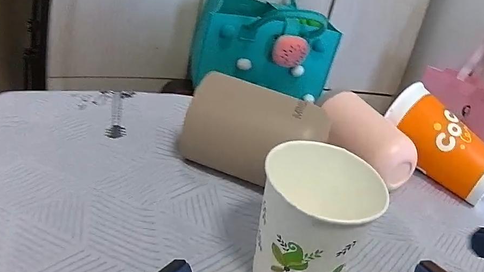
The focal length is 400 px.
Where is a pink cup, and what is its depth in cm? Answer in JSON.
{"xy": [372, 144], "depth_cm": 35.9}
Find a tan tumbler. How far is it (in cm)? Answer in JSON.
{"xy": [251, 131], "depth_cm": 29.2}
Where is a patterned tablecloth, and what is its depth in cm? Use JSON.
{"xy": [41, 206], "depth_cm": 23.1}
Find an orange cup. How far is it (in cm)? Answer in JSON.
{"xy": [448, 150], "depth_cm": 40.4}
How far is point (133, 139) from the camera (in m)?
0.330
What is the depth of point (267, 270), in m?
0.226
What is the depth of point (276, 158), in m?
0.220
